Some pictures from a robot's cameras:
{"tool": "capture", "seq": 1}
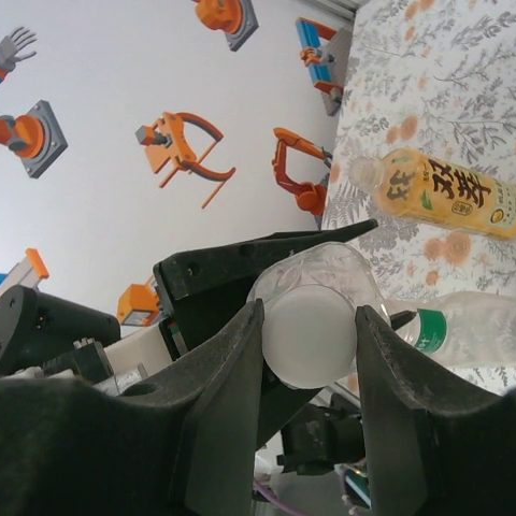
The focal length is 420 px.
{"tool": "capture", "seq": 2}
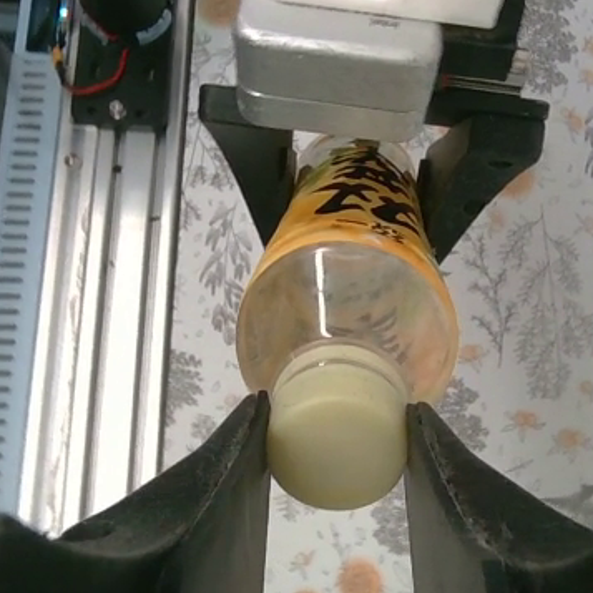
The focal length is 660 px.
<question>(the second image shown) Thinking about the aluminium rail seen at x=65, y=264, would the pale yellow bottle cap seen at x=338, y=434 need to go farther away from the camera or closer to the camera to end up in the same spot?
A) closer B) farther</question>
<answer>B)</answer>
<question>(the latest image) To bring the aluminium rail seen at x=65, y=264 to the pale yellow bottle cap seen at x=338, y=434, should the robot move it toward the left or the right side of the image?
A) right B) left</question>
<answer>A)</answer>
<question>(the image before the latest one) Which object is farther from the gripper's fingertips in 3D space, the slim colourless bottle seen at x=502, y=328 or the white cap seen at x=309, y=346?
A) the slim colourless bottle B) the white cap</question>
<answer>A)</answer>
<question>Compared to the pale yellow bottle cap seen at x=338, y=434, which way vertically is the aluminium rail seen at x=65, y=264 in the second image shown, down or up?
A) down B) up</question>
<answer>B)</answer>
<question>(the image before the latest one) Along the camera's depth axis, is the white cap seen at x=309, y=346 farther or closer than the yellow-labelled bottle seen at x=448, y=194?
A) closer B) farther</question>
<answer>A)</answer>
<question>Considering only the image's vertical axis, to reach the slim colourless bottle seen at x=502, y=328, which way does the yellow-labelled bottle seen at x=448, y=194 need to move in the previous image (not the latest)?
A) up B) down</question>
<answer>B)</answer>
